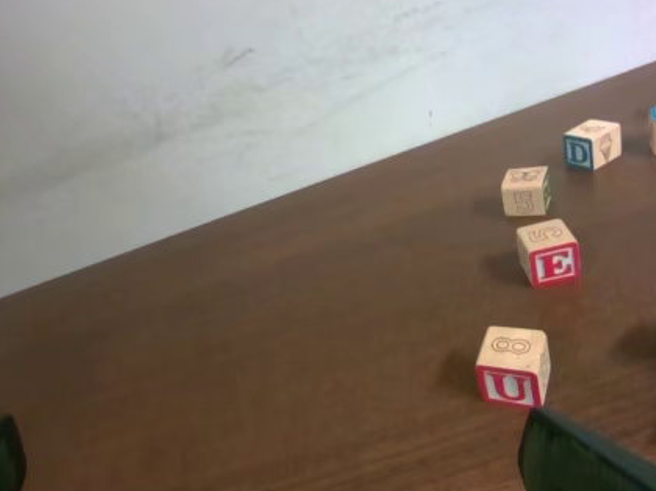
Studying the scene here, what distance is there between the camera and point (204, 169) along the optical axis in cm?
60.0

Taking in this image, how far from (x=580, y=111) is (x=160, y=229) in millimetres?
493

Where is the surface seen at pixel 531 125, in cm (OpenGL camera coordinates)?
(21.5, 12.7, -56.9)

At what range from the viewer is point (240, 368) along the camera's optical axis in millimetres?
378

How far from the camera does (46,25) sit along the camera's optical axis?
1.654ft

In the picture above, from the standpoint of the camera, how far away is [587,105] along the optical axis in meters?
0.568

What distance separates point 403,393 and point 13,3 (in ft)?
1.733

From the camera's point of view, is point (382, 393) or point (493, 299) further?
point (493, 299)

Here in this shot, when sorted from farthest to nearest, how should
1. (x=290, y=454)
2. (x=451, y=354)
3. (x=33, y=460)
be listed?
(x=33, y=460) > (x=451, y=354) > (x=290, y=454)

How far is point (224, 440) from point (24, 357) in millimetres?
302

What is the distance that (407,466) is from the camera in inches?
10.65

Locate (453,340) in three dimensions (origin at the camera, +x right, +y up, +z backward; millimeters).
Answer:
(81, -62, -340)

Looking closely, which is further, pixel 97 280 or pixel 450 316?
pixel 97 280

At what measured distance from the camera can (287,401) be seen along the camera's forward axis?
1.101 ft

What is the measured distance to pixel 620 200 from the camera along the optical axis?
16.18 inches

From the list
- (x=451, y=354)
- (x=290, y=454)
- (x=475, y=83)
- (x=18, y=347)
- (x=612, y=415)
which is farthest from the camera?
(x=475, y=83)

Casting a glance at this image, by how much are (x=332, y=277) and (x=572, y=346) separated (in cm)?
19.5

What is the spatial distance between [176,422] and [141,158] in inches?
13.65

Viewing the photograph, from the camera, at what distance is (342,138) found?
605 mm

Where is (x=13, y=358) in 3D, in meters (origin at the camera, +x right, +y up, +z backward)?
(-0.330, -0.119, -0.498)

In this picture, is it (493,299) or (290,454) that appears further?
(493,299)

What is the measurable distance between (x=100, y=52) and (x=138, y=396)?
0.366m

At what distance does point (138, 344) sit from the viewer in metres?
0.447
